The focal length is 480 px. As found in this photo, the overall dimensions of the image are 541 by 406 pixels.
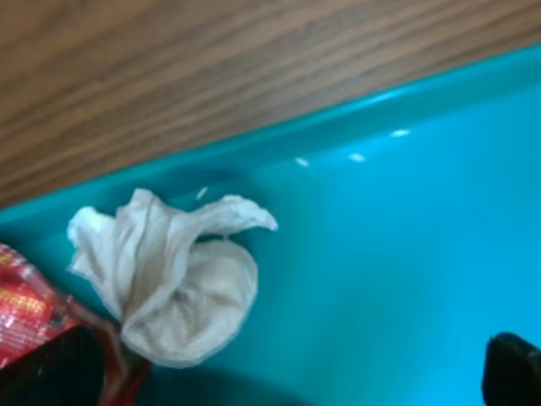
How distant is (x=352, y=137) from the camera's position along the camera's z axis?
8.14 inches

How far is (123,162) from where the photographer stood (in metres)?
0.22

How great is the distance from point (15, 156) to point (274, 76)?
12.1cm

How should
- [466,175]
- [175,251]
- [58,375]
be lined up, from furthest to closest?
[466,175]
[175,251]
[58,375]

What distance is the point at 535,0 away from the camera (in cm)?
20.5

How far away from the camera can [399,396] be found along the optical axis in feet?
0.69

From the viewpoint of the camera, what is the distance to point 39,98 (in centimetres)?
21.7

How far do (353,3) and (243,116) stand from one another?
7.0cm

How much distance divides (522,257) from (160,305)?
15.4 cm

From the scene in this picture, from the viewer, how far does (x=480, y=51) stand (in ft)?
0.68

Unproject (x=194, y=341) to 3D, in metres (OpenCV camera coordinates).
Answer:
(-0.028, 0.052, 0.185)

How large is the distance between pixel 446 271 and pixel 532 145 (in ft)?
0.22

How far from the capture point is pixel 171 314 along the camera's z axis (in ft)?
0.61

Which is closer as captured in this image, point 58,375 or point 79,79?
point 58,375

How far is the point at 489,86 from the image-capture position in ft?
0.66

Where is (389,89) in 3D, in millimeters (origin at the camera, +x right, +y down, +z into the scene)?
(50, -48, 198)

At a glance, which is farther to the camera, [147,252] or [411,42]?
[411,42]

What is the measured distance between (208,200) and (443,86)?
0.11 m

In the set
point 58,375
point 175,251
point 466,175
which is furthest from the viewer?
point 466,175

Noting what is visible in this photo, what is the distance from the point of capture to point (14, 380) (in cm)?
7.2

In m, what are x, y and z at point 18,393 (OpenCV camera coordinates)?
(-0.036, 0.027, 0.071)

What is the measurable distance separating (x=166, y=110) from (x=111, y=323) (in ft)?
0.30

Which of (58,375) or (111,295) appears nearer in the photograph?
(58,375)
